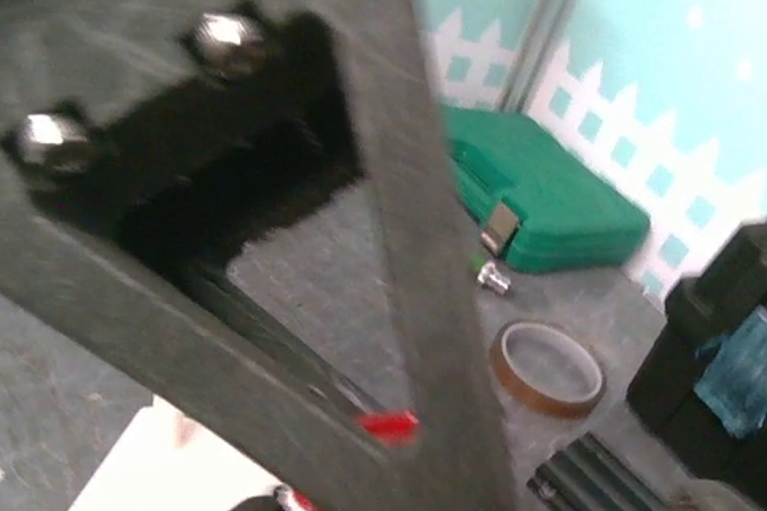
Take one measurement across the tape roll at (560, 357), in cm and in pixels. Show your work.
True span ≈ 8.9 cm
Edge pixels: (496, 335), (597, 402)
Span in pixels = √((597 − 496)² + (402 − 335)²) = 121 px
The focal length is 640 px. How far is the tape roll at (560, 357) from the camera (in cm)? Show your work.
Distance = focal length × true span / span in pixels = 640 × 8.9 / 121 = 47.1 cm
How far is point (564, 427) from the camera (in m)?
0.452
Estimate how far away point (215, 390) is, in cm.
7.2
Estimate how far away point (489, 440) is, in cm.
7.7
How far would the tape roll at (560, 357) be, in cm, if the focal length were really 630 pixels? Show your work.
Distance = focal length × true span / span in pixels = 630 × 8.9 / 121 = 46.3 cm
